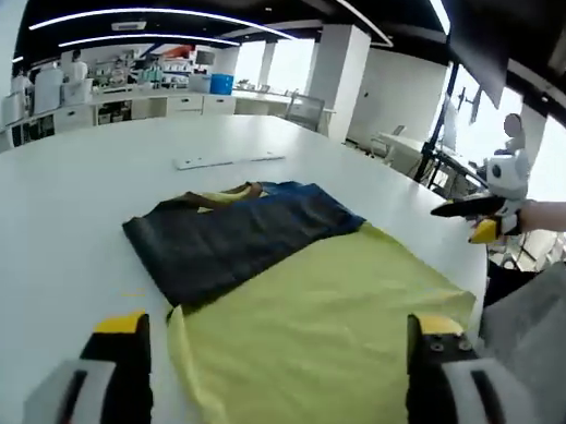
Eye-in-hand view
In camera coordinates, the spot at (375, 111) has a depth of 447.7 cm.
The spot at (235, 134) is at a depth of 73.2 cm.
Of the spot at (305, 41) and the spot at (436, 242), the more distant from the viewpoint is the spot at (305, 41).
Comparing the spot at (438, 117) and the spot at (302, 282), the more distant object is the spot at (438, 117).
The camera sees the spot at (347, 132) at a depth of 457.7 cm.
